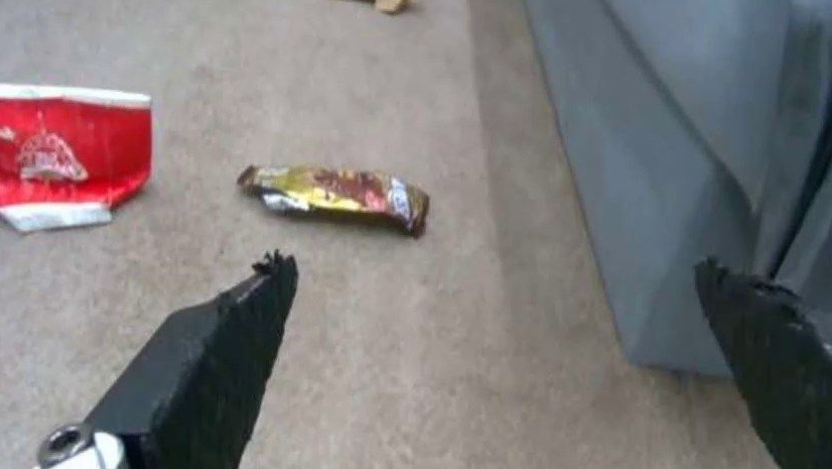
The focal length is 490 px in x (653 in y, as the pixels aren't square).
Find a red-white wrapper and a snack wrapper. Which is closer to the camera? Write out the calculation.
Red-white wrapper: pixel (59, 158), depth ≈ 43.6 cm
Snack wrapper: pixel (334, 196), depth ≈ 50.8 cm
Compare the depths: 43.6 < 50.8
Closer: red-white wrapper
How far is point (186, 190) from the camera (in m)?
0.512
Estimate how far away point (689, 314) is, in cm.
43.5
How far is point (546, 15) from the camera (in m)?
0.854
